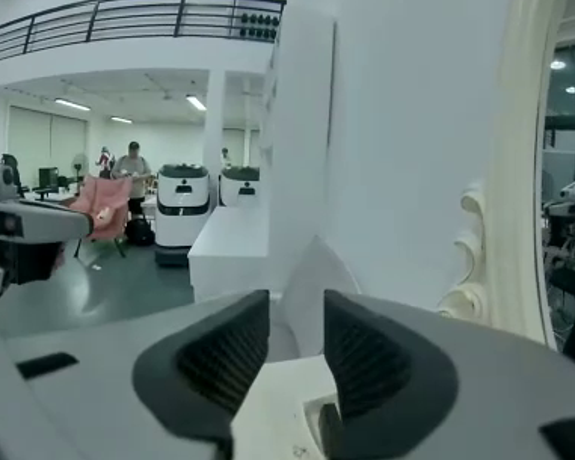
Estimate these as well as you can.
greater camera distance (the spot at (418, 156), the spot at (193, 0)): the spot at (193, 0)
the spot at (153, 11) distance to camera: 2.1 m
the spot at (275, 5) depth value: 2.4 m
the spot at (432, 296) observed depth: 0.4 m
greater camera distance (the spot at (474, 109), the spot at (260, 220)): the spot at (260, 220)
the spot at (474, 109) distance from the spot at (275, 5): 3.8 m
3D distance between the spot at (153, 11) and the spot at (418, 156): 4.0 m
